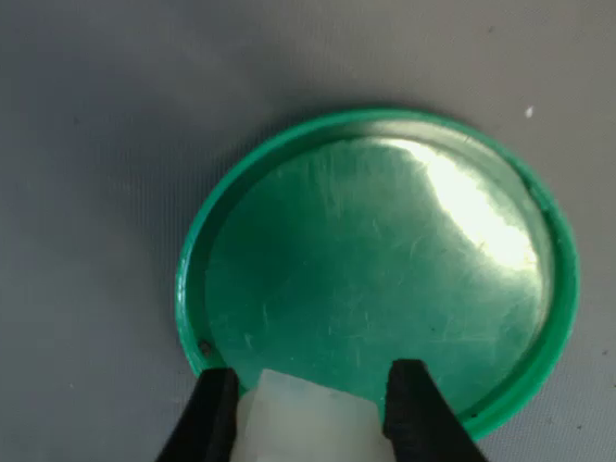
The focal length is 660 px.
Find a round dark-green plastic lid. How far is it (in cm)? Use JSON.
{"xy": [375, 237], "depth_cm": 14.5}
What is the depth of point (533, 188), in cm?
14.0
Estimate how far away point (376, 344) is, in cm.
15.5
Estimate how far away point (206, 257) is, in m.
0.147
